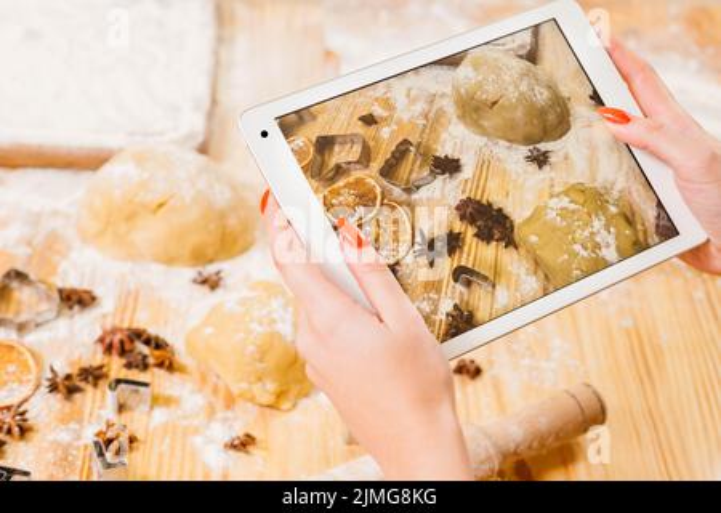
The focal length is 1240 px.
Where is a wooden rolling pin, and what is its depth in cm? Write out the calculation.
Location: (507, 435)
Edges: (314, 480), (603, 409)
Apparent size = √((603 - 314)² + (480 - 409)²) = 298 px
Real size ≈ 20.0 cm
Depth = focal length × real size / apparent size = 1240 × 20.0 / 298 = 83.2 cm
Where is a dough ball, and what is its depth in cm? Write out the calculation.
Location: (167, 209)
Edges: (82, 201), (257, 218)
Apparent size = √((257 - 82)² + (218 - 201)²) = 176 px
Real size ≈ 13.2 cm
Depth = focal length × real size / apparent size = 1240 × 13.2 / 176 = 93.0 cm
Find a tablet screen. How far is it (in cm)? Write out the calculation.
Location: (481, 178)
Edges: (289, 143), (664, 210)
Apparent size = √((664 - 289)² + (210 - 143)²) = 381 px
Real size ≈ 23.0 cm
Depth = focal length × real size / apparent size = 1240 × 23.0 / 381 = 74.9 cm
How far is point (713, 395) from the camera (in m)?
0.90
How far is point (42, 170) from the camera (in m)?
0.98
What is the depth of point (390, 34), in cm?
109.5
